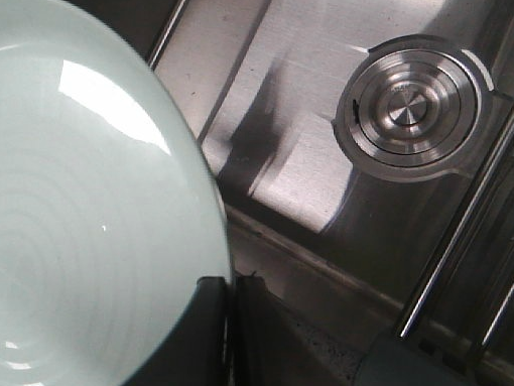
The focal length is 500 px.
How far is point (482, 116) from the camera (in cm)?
41.2
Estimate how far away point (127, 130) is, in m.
0.148
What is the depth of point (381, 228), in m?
0.446
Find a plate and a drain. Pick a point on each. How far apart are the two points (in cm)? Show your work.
Plate: pixel (68, 215), depth ≈ 15.7 cm
Drain: pixel (410, 103), depth ≈ 43.8 cm
Difference in the image plane ≈ 22.4 cm
Depth difference = 43.8 - 15.7 = 28.1 cm
Total distance = sqrt(difference in the image plane^2 + depth difference^2) = sqrt(22.4^2 + 28.1^2) = 35.9 cm
